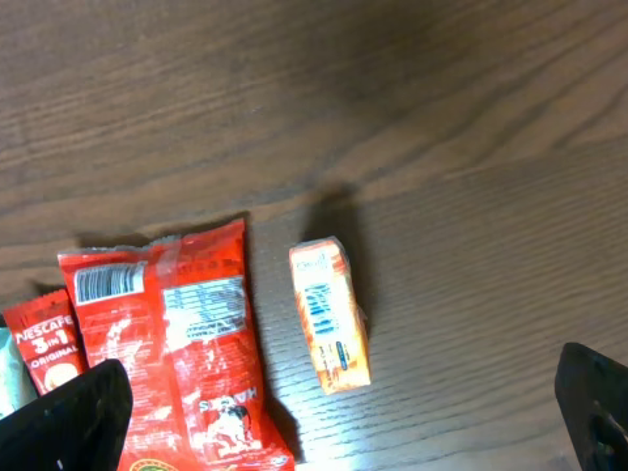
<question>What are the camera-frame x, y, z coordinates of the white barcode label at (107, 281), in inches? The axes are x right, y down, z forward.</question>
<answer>-4.9, 1.1, 9.3</answer>
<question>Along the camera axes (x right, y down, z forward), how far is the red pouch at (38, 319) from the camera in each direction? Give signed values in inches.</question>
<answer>-6.6, 1.9, 9.5</answer>
